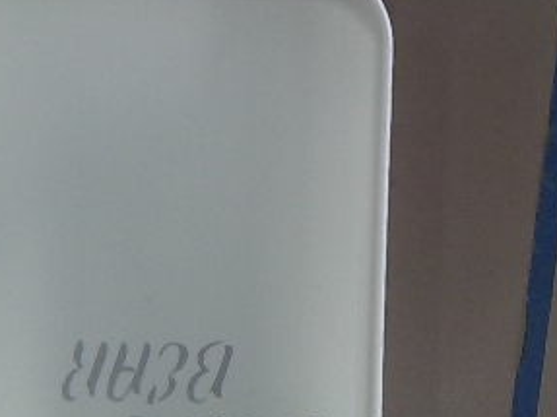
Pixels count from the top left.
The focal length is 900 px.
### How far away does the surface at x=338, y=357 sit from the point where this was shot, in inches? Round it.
14

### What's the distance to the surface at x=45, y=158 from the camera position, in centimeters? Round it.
36

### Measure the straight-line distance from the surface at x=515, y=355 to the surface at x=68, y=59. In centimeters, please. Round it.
21

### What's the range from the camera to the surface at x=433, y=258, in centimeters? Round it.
35

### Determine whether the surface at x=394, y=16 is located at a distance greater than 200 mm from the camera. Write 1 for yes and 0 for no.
1

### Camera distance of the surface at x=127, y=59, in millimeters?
354

